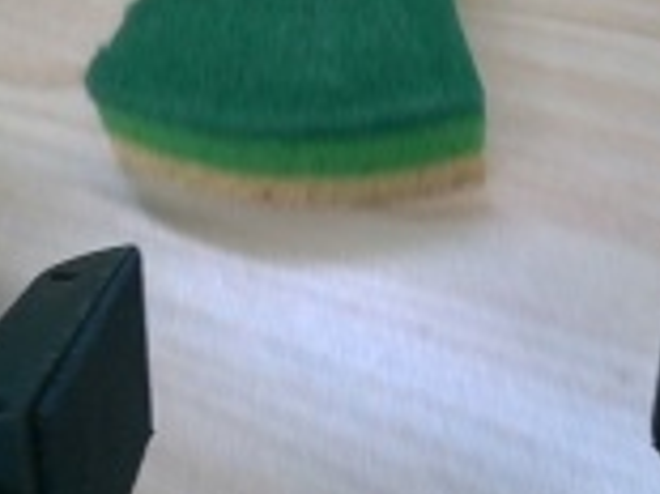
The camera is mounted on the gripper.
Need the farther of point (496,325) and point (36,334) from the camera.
Point (496,325), by depth.
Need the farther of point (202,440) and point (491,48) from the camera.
Point (491,48), by depth.
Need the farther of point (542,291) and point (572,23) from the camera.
Point (572,23), by depth.
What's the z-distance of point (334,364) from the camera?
Looks like 6.7 inches.
